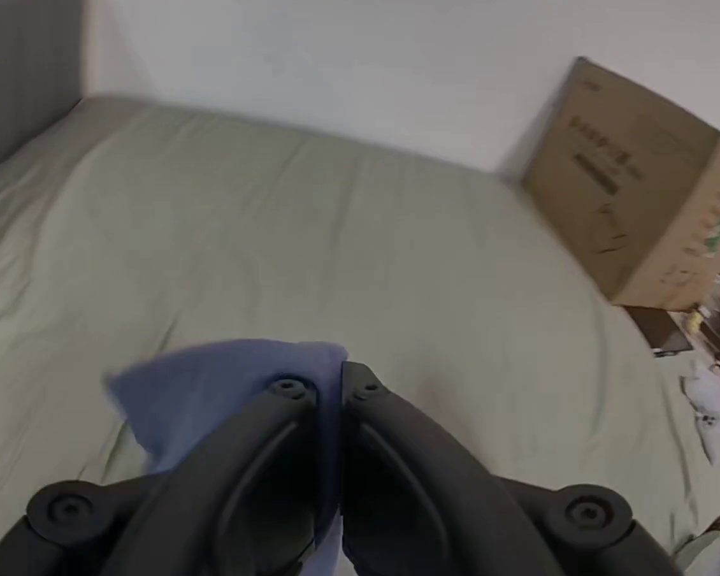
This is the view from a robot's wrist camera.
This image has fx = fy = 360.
Given 2 meters, is pixel x=587, y=9 nearer the camera than that?
yes
Estimate how far pixel x=636, y=267 lies from pixel x=40, y=204 in the physical scene. Use a full sentence.
Pixel x=40, y=204 and pixel x=636, y=267 are 1.27 meters apart.
What margin of depth does pixel x=636, y=267 have over pixel x=40, y=204? Use a full sentence.
The offset in depth of pixel x=636, y=267 relative to pixel x=40, y=204 is 0.27 meters.
checking depth order, pixel x=153, y=159 or pixel x=239, y=25 nearer the camera? Use a full sentence.
Between pixel x=153, y=159 and pixel x=239, y=25, the one closer to the camera is pixel x=153, y=159.
please estimate depth for pixel x=325, y=17
Use a full sentence.
By my estimate, pixel x=325, y=17 is 0.77 meters from the camera.
